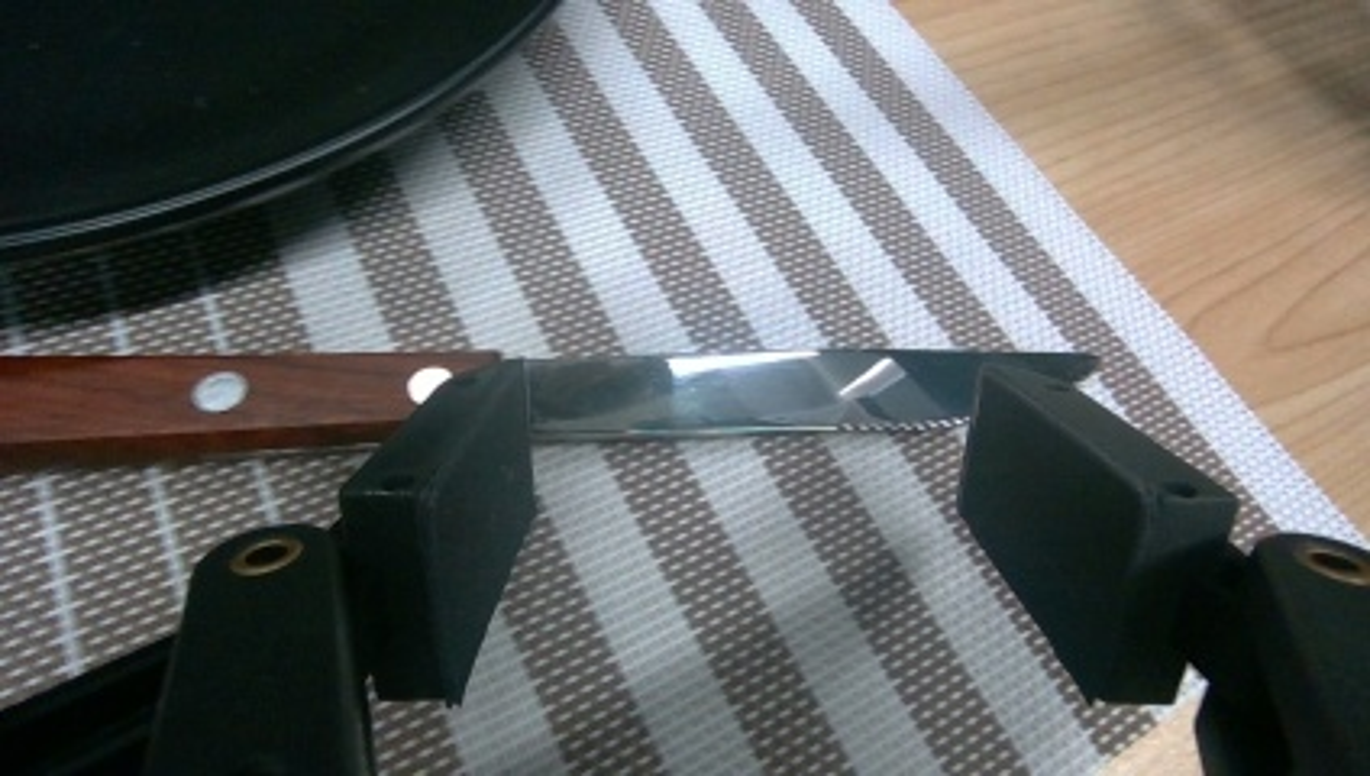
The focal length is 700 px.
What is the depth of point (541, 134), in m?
0.14
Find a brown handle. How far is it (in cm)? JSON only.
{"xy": [92, 409], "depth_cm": 8.3}
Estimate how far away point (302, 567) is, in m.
0.06
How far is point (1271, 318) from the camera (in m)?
0.15
